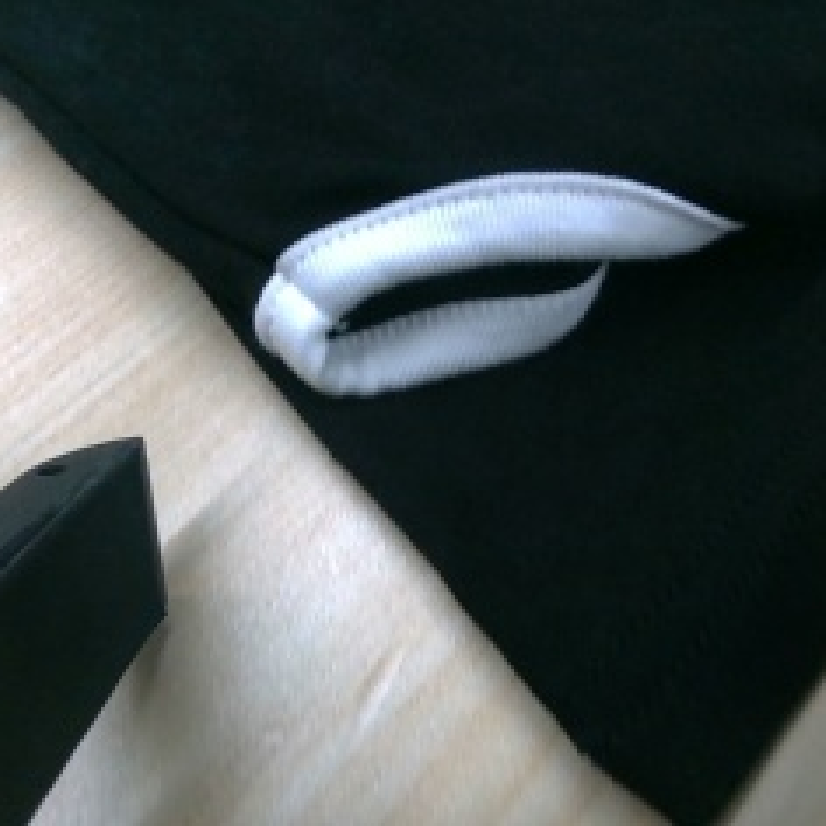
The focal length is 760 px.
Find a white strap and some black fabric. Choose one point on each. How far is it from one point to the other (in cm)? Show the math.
White strap: pixel (516, 218), depth ≈ 10.6 cm
Black fabric: pixel (638, 484), depth ≈ 11.2 cm
Gap across the image ≈ 4.2 cm
Depth gap = 11.2 - 10.6 = 0.6 cm
Straight-line distance = sqrt(gap across the image^2 + depth gap^2) = sqrt(4.2^2 + 0.6^2) = 4.2 cm
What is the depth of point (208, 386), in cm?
11.8
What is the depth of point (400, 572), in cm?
10.6
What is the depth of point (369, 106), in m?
0.122
